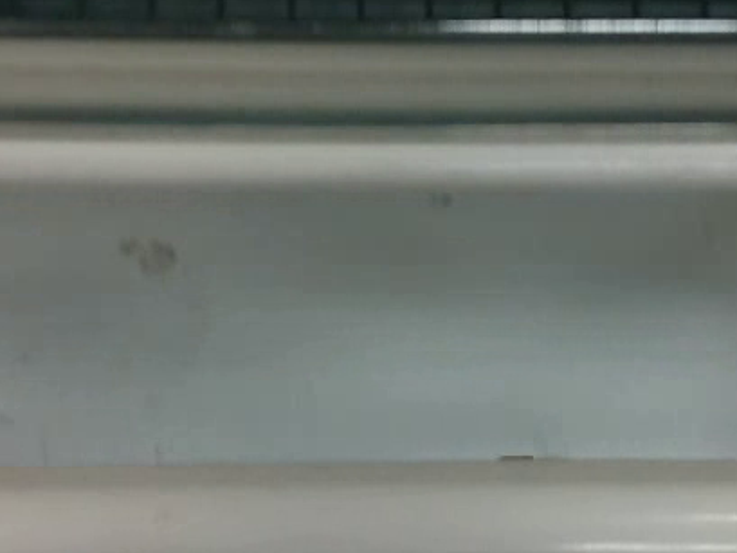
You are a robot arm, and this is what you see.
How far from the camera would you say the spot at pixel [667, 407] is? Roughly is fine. Approximately 337 mm.
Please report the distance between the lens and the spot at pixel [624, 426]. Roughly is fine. Approximately 332 mm.
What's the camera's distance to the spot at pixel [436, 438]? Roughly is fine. Approximately 328 mm.
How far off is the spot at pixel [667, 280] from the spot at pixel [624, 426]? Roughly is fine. Approximately 59 mm.
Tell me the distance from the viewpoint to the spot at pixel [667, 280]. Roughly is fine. Approximately 364 mm.
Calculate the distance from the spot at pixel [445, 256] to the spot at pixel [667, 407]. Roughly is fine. Approximately 87 mm.
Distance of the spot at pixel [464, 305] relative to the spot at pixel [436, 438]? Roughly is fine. Approximately 50 mm.
